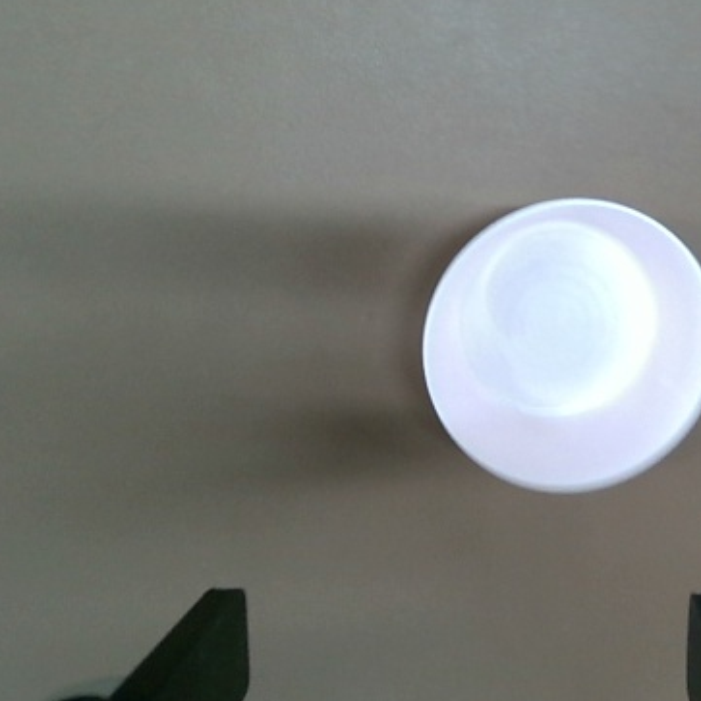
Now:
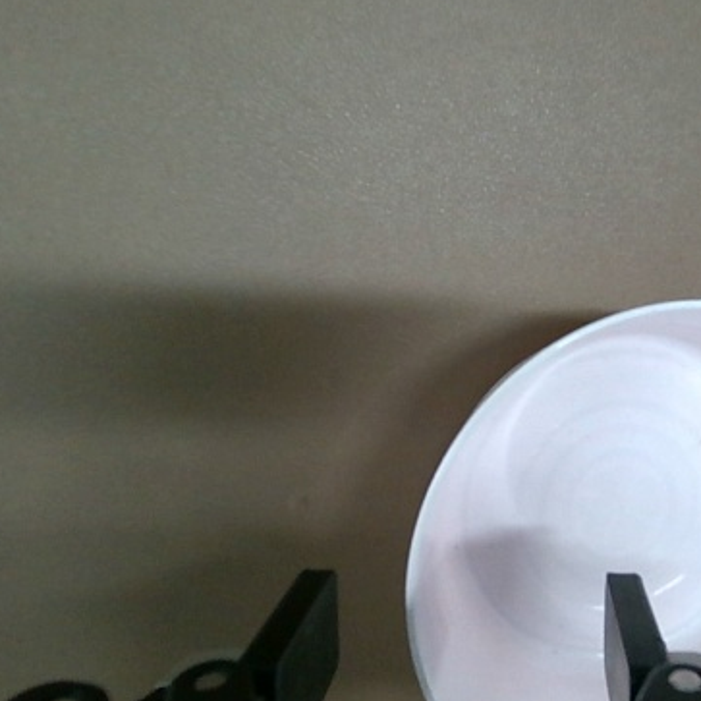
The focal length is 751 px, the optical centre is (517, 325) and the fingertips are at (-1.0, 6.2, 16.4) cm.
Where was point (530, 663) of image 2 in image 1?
[502, 410]
